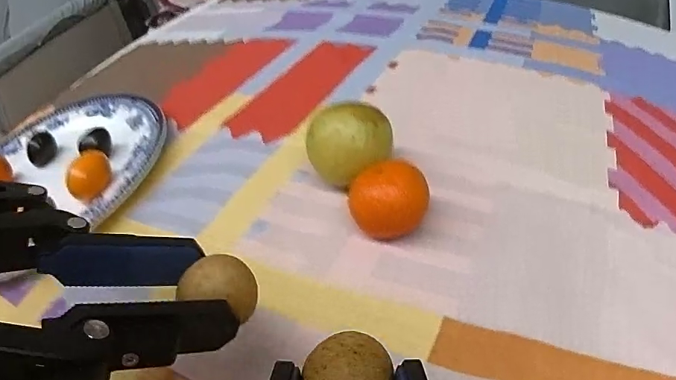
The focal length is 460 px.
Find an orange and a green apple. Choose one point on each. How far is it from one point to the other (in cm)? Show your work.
Orange: pixel (387, 197), depth ≈ 21.8 cm
Green apple: pixel (349, 135), depth ≈ 23.9 cm
Difference across the image ≈ 3.9 cm
Depth difference = 23.9 − 21.8 = 2.1 cm
Total distance = √(difference across the image² + depth difference²) = √(3.9² + 2.1²) = 4.4 cm
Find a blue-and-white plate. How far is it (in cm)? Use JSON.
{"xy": [135, 122], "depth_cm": 33.6}
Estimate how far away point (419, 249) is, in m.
0.233
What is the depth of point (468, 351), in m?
0.190
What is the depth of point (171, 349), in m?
0.124
